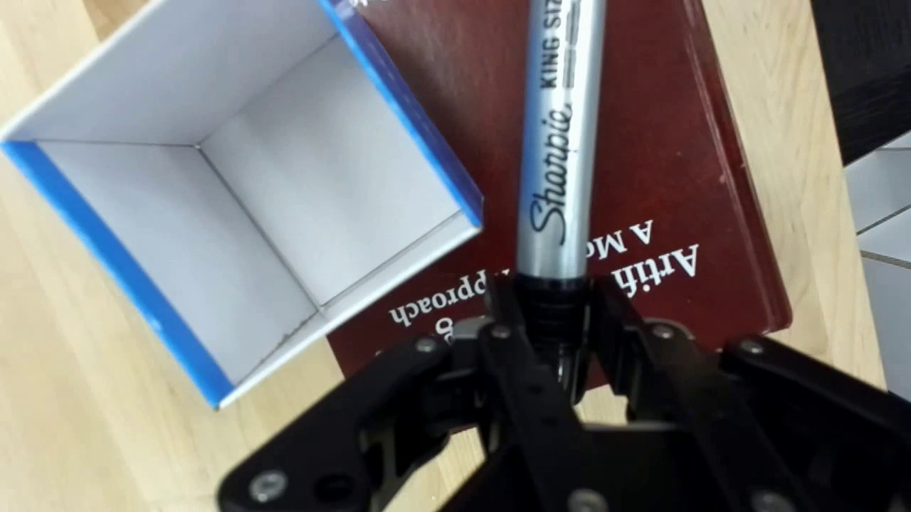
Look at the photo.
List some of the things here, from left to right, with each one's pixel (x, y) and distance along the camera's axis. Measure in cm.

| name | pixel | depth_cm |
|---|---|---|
| white and blue box | [253, 176] | 22.7 |
| dark red book | [677, 222] | 21.7 |

